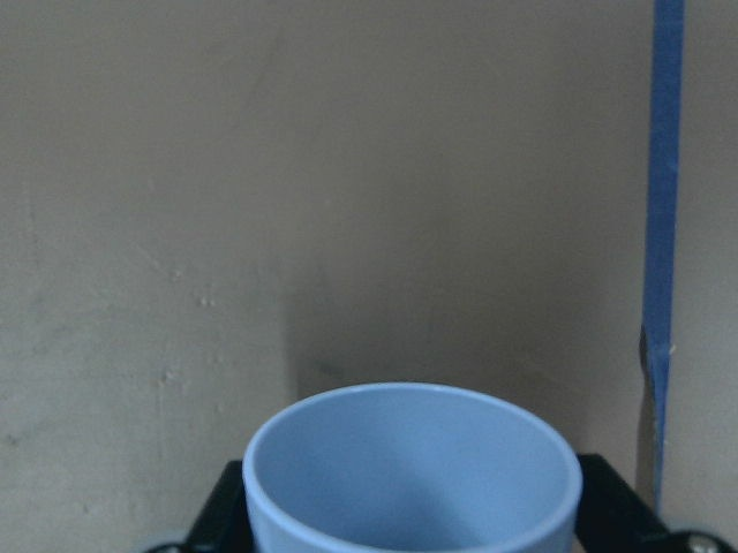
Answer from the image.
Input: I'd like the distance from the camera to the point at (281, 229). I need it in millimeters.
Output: 161mm
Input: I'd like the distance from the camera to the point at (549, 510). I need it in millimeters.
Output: 137mm
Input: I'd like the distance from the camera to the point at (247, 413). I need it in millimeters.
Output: 166mm
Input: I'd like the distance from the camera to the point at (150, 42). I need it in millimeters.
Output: 152mm
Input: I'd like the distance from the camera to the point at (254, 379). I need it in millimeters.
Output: 165mm
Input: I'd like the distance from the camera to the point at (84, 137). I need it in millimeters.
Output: 154mm
